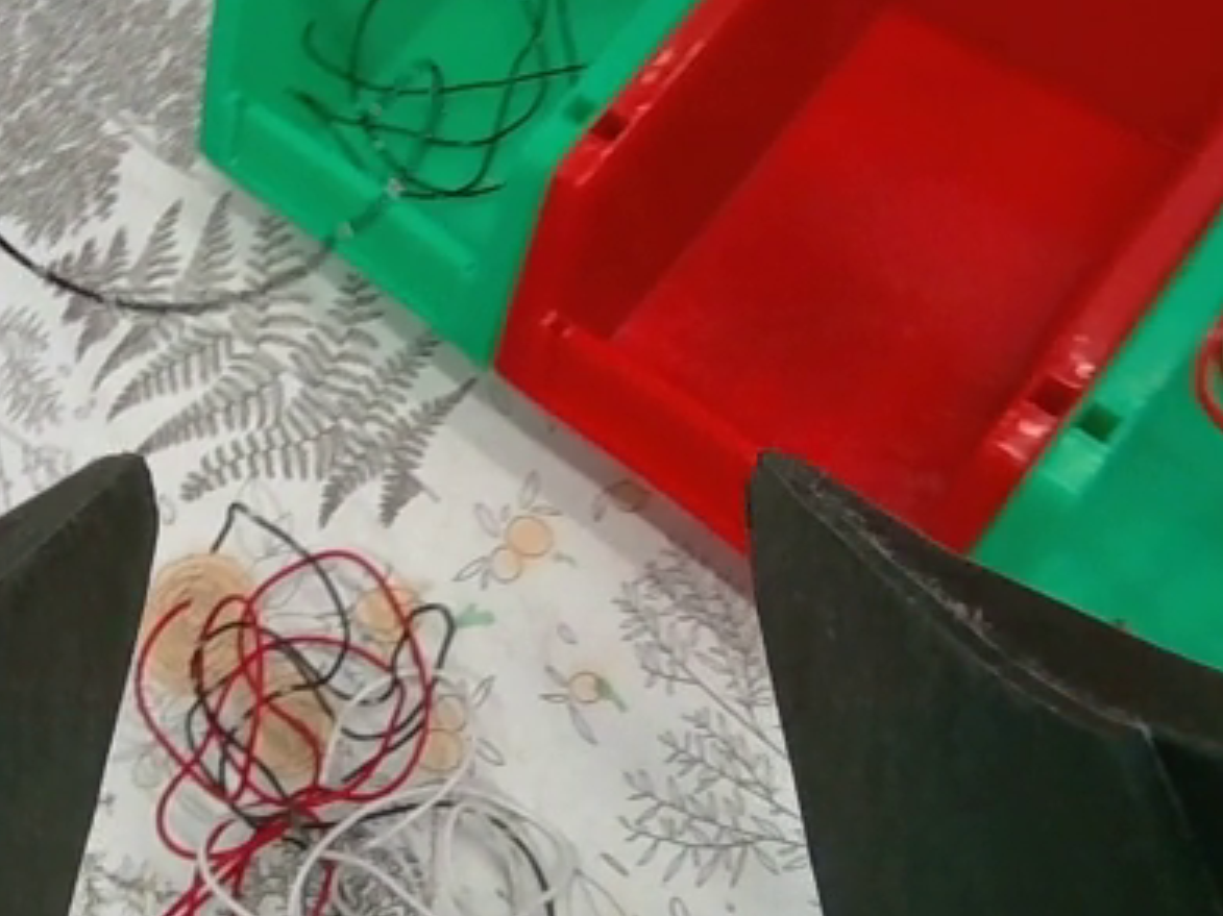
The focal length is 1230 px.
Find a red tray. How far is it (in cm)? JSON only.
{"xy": [871, 220], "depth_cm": 34.6}
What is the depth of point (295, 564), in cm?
35.0
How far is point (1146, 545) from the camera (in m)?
0.295
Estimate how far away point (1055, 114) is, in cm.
34.4
